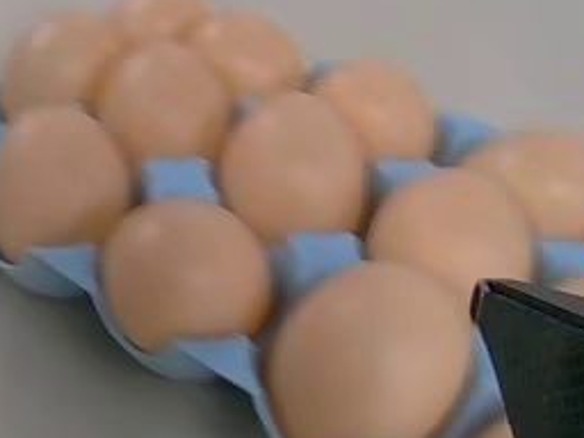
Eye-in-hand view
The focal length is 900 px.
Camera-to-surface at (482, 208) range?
roughly 24.3 centimetres
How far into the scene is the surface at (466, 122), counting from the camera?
roughly 30.0 centimetres
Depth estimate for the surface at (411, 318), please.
roughly 20.9 centimetres
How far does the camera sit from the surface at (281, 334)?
roughly 21.4 centimetres
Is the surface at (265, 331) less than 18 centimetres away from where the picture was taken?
no
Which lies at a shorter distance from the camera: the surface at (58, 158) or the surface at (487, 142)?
the surface at (58, 158)
